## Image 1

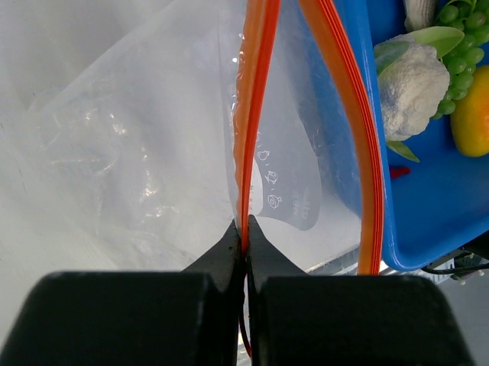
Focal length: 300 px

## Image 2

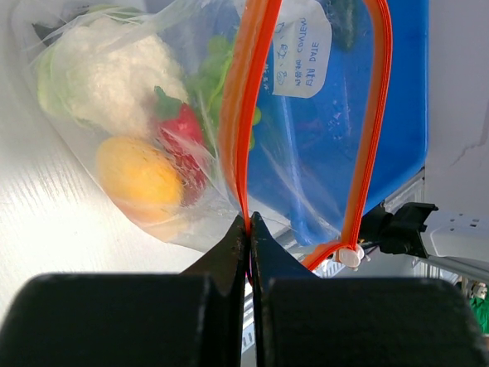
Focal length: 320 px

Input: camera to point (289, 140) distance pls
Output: about 31.3 centimeters
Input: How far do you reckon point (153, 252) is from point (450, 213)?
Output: about 45.5 centimeters
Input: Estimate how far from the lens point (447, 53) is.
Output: about 67.3 centimeters
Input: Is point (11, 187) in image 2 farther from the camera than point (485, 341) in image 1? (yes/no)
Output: no
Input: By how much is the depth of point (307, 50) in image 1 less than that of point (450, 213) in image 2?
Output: 17.7 centimeters
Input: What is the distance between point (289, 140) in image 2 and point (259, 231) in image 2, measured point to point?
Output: about 20.8 centimeters
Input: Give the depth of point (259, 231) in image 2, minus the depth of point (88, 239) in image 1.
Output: -18.7 centimeters
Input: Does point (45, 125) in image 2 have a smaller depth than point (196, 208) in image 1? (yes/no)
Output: yes
